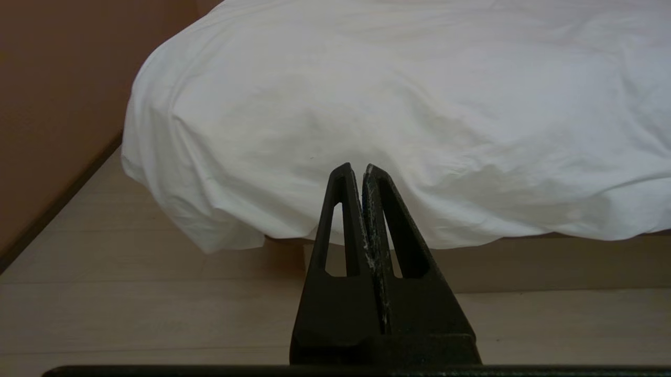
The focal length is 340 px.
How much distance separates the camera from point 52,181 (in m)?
1.15

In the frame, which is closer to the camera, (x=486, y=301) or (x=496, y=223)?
(x=496, y=223)

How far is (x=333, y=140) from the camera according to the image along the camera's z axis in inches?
18.45

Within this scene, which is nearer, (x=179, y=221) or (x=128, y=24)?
(x=179, y=221)

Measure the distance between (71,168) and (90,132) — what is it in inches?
7.22

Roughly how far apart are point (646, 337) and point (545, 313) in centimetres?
22.4

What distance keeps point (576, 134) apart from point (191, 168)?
54.2 centimetres

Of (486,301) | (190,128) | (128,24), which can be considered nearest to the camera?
(190,128)

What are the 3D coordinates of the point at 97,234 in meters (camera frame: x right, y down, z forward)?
(-0.771, 0.138, 1.079)

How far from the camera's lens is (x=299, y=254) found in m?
1.01

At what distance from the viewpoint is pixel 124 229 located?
1.10m

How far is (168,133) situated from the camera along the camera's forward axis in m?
0.46

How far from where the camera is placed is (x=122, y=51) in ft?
5.08

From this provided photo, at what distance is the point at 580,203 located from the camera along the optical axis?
500 millimetres

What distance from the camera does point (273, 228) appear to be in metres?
0.53

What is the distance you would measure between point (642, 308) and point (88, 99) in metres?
1.96

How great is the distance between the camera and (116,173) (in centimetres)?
133.2

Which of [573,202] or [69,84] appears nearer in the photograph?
[573,202]

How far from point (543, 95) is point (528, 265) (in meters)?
0.51

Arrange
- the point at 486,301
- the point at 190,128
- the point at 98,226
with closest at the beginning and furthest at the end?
the point at 190,128 → the point at 486,301 → the point at 98,226

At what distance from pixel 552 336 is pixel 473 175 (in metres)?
0.60

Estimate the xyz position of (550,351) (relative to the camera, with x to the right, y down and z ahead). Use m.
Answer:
(0.499, 0.375, 0.785)

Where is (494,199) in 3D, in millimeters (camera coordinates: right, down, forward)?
(232, 12, 497)
